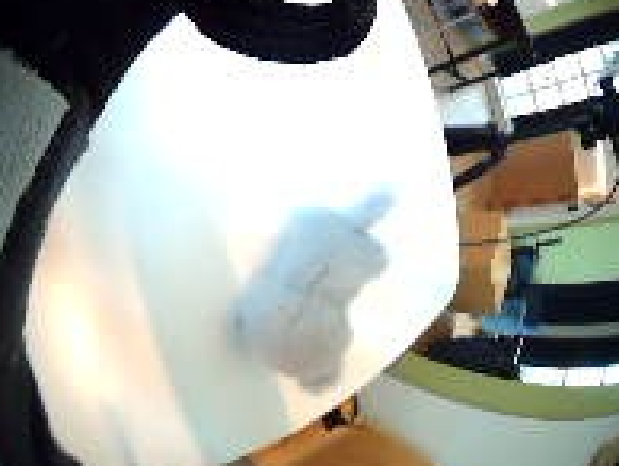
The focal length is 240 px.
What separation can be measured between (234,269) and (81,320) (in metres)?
0.128

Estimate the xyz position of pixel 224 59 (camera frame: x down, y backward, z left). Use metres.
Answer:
(-0.161, -0.178, 0.077)

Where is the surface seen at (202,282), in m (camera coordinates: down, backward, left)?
(0.042, -0.182, 0.084)

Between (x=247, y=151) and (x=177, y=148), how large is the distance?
62 mm

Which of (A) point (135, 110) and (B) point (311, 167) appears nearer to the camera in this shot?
(A) point (135, 110)

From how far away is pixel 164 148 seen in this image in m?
0.157

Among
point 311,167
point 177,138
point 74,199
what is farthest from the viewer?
point 311,167

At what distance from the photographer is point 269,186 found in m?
0.217

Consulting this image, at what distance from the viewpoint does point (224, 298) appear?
19.4cm

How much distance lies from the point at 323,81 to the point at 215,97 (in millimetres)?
144

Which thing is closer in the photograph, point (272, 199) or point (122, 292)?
point (122, 292)

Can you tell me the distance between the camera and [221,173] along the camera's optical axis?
0.616ft

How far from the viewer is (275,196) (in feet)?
0.727

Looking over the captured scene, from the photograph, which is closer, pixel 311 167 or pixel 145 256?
pixel 145 256

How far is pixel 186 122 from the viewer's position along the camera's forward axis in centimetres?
16.6

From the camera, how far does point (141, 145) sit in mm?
146

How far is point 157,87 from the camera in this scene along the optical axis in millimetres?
146

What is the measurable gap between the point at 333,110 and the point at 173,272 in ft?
0.802

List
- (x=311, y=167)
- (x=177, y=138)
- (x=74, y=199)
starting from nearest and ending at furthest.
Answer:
(x=74, y=199), (x=177, y=138), (x=311, y=167)

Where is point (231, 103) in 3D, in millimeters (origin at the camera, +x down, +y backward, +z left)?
(-115, -187, 69)

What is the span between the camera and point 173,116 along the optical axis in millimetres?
158

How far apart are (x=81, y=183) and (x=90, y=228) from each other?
3.3cm

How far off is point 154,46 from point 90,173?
0.396 feet
